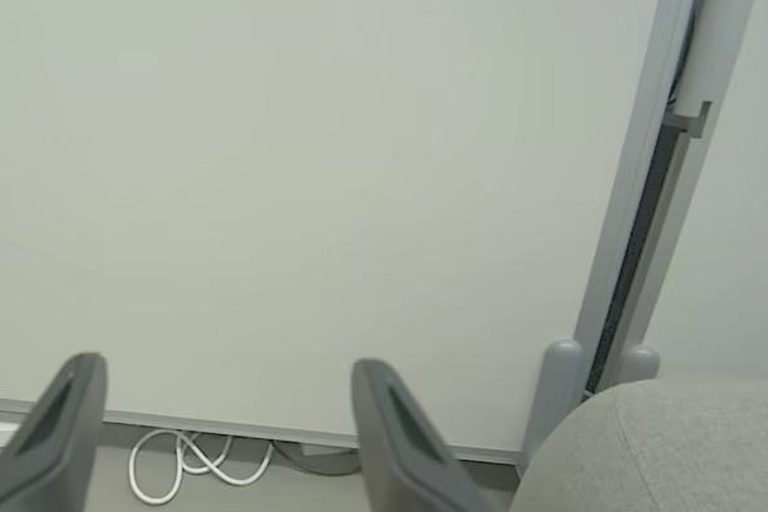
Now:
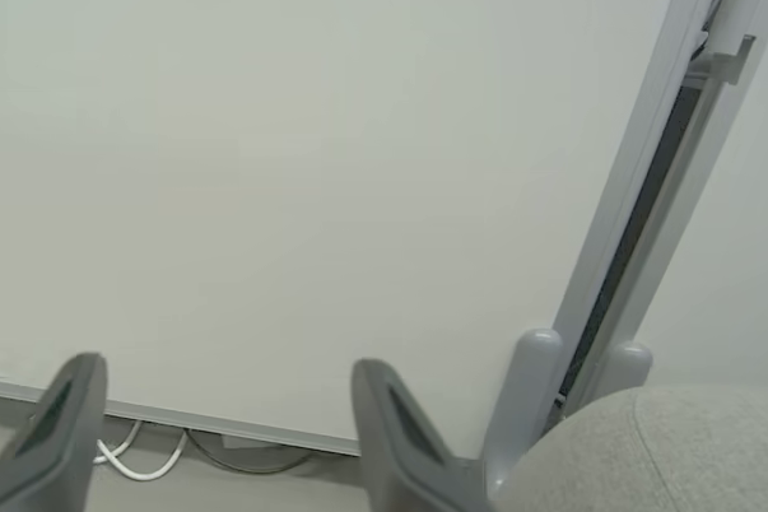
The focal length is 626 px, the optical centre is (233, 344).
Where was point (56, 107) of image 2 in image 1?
[161, 195]
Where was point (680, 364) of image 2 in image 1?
[684, 362]
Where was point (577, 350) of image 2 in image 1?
[596, 356]
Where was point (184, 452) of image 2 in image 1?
[271, 460]
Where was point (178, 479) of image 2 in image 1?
[268, 483]
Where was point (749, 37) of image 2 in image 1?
[706, 102]
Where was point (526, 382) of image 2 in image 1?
[555, 386]
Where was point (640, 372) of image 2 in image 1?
[649, 371]
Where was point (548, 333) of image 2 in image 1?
[569, 342]
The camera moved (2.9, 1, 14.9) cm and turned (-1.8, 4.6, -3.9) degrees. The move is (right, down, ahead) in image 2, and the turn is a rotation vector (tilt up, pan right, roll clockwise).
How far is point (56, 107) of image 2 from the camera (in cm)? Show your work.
In image 1: (161, 195)
Lens distortion: small
With the camera's turn undone = (161, 195) rotated by (1.8, -4.6, 3.9) degrees = (120, 166)
Shift in x = 120 − 56 = 64 px
Pixels from centre = 120 − 233 = -113 px
Depth = (focal length × move right − pixels from centre × move ahead) / shift = (626 × 2.9 − (-113) × 14.9) / 64 = (1815.4 − (-1683.7)) / 64 = 3499.1 / 64 = 54.7 cm
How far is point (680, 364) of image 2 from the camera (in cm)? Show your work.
In image 1: (684, 362)
Lens distortion: too large to triangulate
Estimated depth ≈ 57.0 cm
